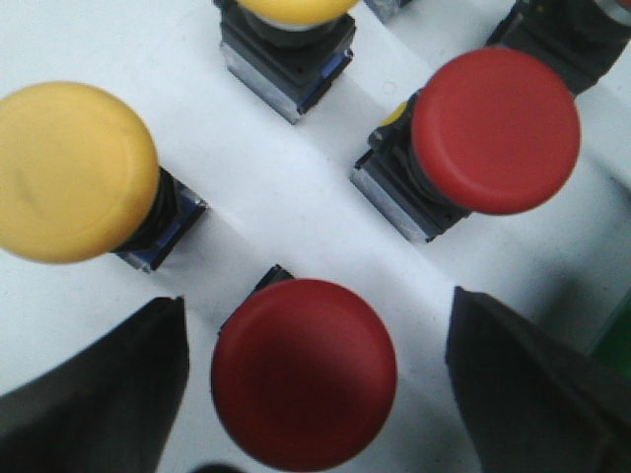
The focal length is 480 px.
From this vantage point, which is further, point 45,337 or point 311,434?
point 45,337

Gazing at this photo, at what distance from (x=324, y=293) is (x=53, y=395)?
51 millimetres

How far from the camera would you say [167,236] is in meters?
0.14

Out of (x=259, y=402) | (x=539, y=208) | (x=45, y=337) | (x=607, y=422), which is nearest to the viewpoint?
(x=607, y=422)

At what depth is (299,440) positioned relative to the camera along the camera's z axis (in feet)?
0.31

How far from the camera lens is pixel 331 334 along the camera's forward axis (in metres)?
0.10

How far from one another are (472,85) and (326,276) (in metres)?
0.09

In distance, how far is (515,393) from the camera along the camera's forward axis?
8.9cm

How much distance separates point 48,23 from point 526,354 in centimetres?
18.6

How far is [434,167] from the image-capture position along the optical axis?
10.7cm

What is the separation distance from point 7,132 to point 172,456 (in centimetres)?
11.9

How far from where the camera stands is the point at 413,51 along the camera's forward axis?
0.19 m

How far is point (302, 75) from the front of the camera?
0.14 metres

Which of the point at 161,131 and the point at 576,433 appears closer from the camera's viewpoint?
the point at 576,433

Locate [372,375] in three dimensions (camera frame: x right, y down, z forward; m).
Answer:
(0.011, 0.033, 0.098)

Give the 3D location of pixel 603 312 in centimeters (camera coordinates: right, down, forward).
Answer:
(10.8, 3.7, 18.4)

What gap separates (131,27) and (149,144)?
99 mm

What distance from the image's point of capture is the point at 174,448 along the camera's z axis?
164 mm

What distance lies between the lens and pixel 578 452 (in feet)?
0.23

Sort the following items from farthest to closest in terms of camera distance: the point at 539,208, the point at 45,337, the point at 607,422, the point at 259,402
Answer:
the point at 539,208 > the point at 45,337 > the point at 259,402 > the point at 607,422

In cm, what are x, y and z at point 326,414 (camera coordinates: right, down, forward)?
(0.2, 4.0, 9.7)

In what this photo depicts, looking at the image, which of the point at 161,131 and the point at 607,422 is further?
the point at 161,131
